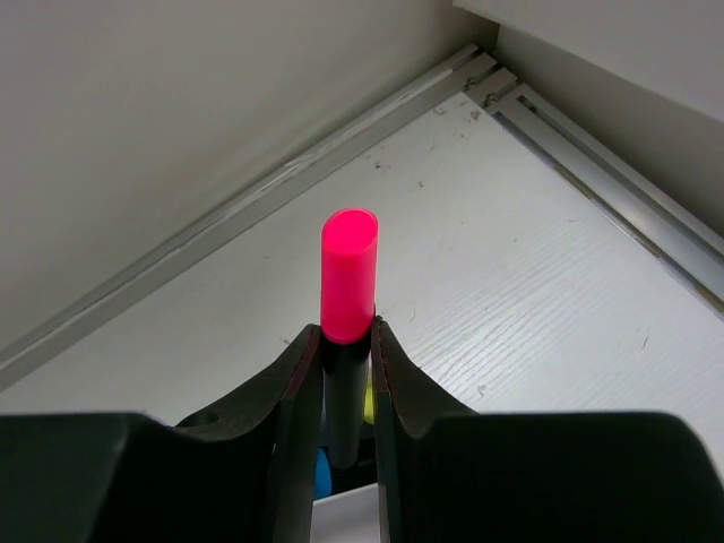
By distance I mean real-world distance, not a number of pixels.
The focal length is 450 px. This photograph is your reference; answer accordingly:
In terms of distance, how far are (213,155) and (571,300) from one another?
1.034 ft

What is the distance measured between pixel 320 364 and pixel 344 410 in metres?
0.046

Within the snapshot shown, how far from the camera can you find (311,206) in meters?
0.404

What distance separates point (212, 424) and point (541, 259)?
1.056 feet

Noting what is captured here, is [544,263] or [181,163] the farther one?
[181,163]

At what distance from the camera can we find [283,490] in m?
0.066

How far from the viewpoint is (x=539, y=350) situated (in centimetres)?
31.9

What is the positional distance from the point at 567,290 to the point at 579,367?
5.8 cm

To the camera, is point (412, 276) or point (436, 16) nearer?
point (412, 276)

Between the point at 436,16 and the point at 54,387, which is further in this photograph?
the point at 436,16

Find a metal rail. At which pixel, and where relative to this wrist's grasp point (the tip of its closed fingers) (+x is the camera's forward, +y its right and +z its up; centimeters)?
[587, 139], offset (23.9, 20.1, 13.7)

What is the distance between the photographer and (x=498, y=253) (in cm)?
35.3

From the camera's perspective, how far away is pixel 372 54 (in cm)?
40.0

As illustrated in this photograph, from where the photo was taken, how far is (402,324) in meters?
0.344

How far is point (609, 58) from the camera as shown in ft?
0.997

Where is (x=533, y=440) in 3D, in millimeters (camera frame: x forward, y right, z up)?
(32, 12, -12)

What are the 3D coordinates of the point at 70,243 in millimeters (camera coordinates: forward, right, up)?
(370, -245, 26)

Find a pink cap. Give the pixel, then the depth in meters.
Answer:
(348, 272), 0.121 meters

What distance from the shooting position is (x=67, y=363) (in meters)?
0.384
